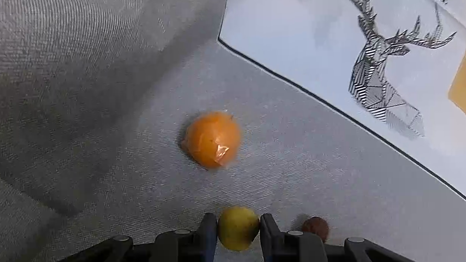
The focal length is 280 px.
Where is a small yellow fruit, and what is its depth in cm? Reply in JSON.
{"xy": [239, 222], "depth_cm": 14.7}
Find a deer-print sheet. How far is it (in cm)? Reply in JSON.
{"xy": [358, 6], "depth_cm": 30.1}
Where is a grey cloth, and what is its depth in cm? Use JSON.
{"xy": [83, 15], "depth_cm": 8.8}
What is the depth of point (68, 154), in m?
0.127
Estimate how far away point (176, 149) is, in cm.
20.0
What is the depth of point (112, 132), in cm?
16.6
